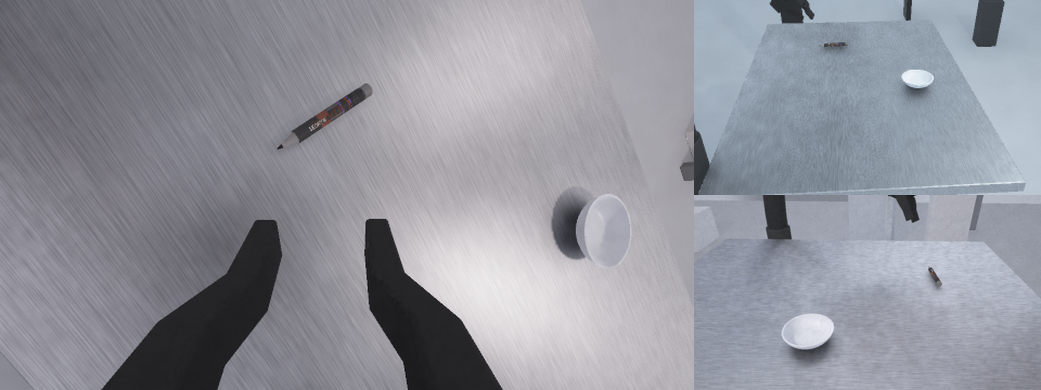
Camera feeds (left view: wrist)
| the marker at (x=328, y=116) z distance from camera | 24.9 centimeters |
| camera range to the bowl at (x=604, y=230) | 38.9 centimeters |
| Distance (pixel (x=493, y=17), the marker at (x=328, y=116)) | 24.8 centimeters |
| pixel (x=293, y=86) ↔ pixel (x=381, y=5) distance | 12.6 centimeters |
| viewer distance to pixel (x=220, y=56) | 23.1 centimeters |
